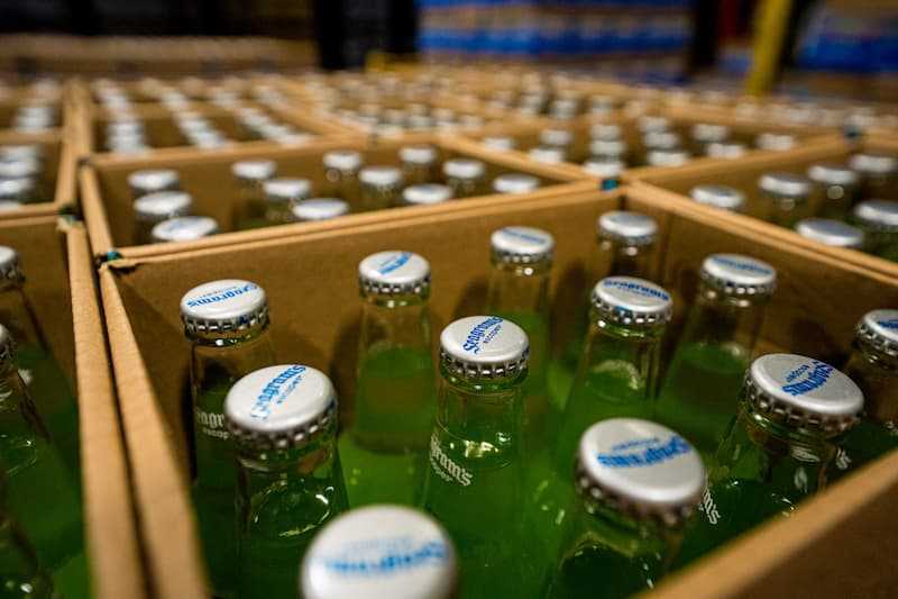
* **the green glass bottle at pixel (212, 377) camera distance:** 10.0 inches.
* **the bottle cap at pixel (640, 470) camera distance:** 6.9 inches.
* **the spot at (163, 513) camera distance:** 6.0 inches.
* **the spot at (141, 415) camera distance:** 6.8 inches.
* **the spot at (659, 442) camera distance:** 7.2 inches.
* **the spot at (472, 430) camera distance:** 9.4 inches.
